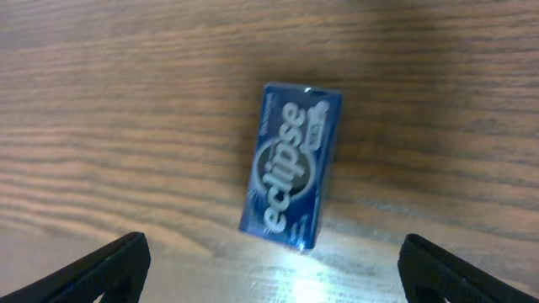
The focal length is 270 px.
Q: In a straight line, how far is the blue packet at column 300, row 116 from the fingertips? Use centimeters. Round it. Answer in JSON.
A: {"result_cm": 6}
